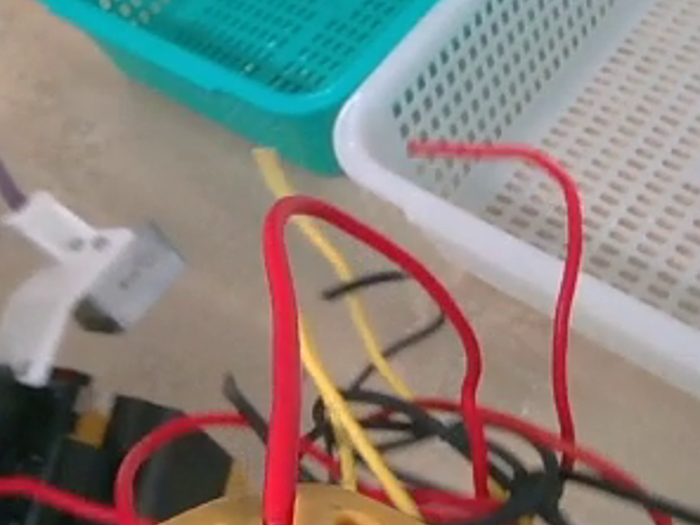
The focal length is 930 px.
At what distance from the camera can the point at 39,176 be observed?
59.3 cm

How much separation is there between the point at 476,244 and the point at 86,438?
174 mm

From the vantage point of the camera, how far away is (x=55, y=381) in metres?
0.334

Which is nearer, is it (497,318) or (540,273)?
(540,273)

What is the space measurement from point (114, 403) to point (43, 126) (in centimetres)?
34.2

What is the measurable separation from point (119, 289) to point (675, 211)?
301mm

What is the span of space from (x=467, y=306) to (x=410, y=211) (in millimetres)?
107

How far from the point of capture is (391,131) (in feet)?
1.505

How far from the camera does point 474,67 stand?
49.5 cm

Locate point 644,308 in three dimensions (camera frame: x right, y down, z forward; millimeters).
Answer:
(111, 17, 364)

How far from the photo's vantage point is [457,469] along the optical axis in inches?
17.65

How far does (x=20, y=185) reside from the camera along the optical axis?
0.591 meters

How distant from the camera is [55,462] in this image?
1.022ft

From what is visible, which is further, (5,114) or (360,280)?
(5,114)

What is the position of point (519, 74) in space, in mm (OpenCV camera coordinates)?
(95, -106, 528)

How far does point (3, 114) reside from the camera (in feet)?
2.073

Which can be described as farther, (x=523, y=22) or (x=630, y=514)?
(x=523, y=22)
